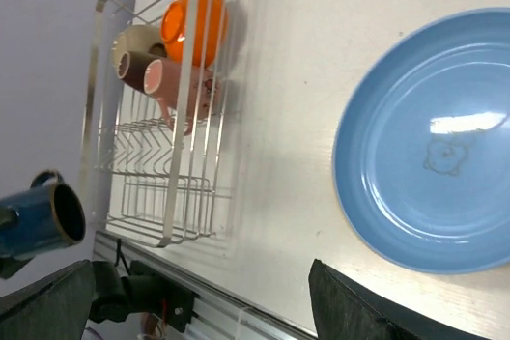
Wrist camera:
After giving the photo a quarter turn to the right, is the gripper below or above the dark blue mug?
[A] above
[B] below
Answer: B
Suppose the dark blue mug was the goal and the gripper had been traveling to the left as the camera sees it. Has it stopped short or overshot?
[A] stopped short
[B] overshot
Answer: A
